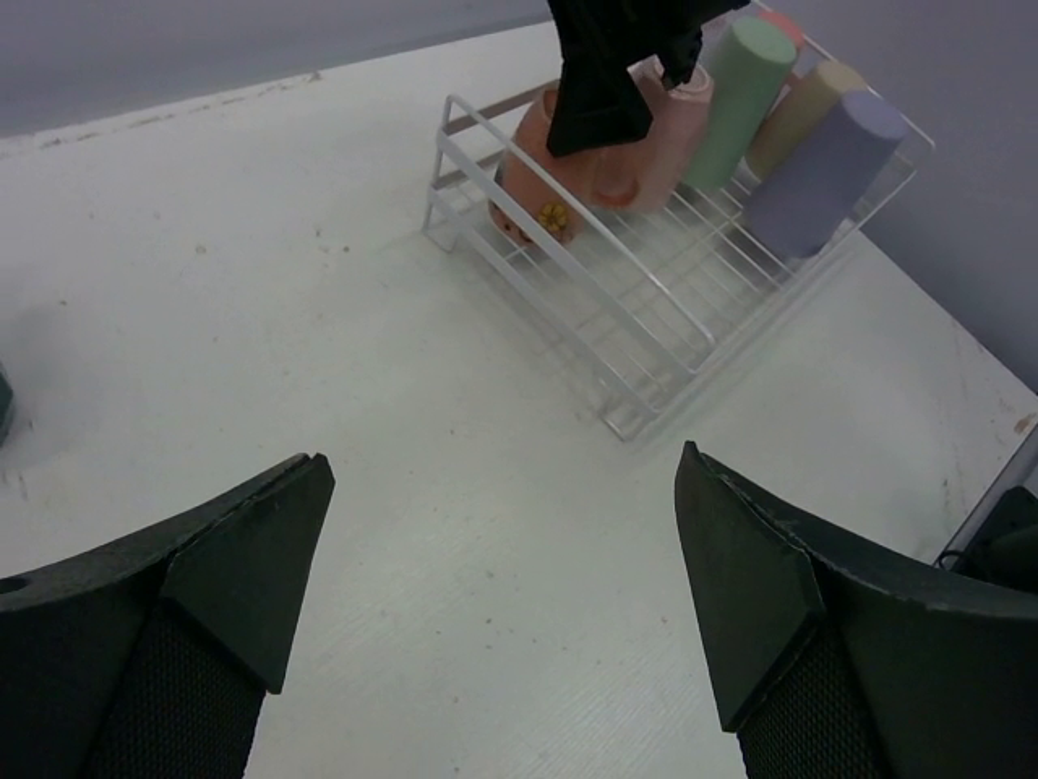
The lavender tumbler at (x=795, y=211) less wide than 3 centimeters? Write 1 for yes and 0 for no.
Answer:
0
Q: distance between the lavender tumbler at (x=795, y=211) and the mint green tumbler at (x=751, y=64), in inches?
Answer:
5.1
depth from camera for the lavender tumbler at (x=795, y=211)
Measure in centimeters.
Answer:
55.6
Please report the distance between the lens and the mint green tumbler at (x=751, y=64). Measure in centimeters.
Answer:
50.9
